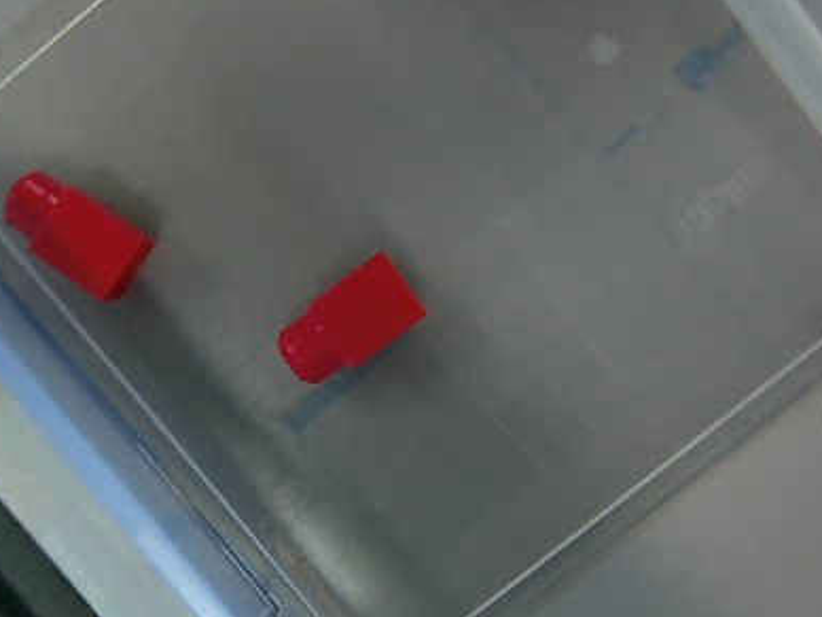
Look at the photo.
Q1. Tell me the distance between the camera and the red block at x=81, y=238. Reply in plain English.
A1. The red block at x=81, y=238 lies at roughly 388 mm from the camera.

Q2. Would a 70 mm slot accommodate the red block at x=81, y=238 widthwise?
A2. Yes.

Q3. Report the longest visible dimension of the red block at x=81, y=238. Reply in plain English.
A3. The physical length of the red block at x=81, y=238 comes to roughly 60 mm.

